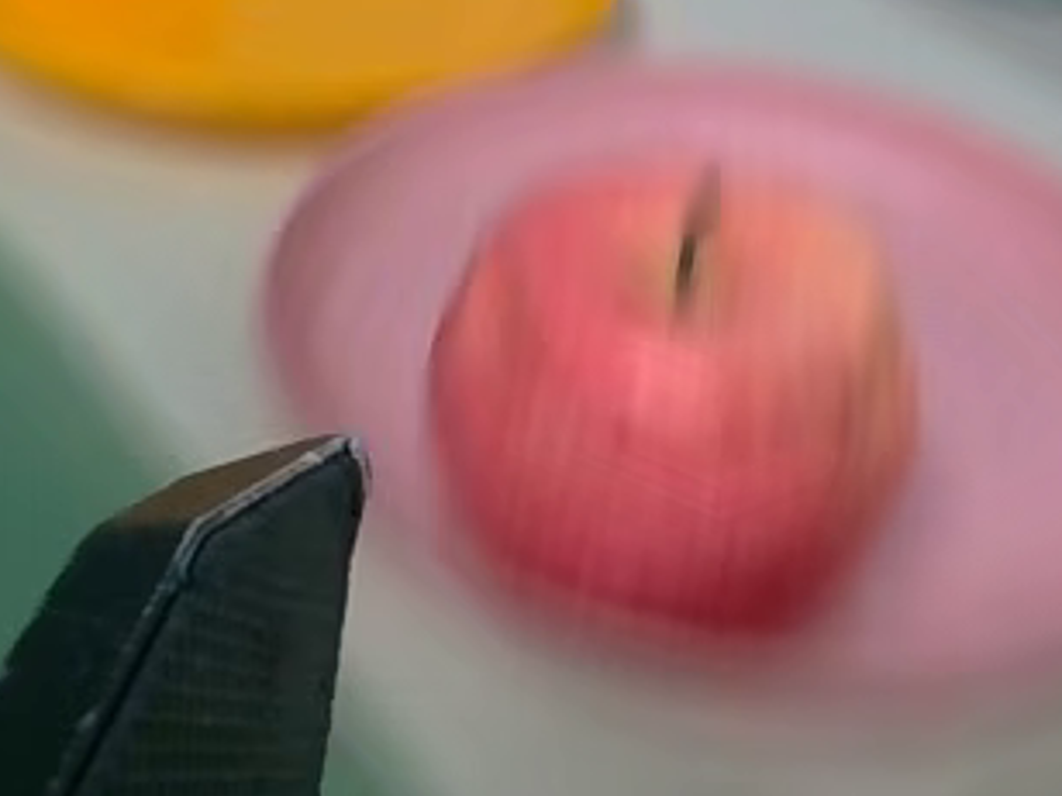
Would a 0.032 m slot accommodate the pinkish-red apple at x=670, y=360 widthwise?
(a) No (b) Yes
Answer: (a) No
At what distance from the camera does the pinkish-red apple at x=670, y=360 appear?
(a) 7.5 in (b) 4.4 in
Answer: (a) 7.5 in
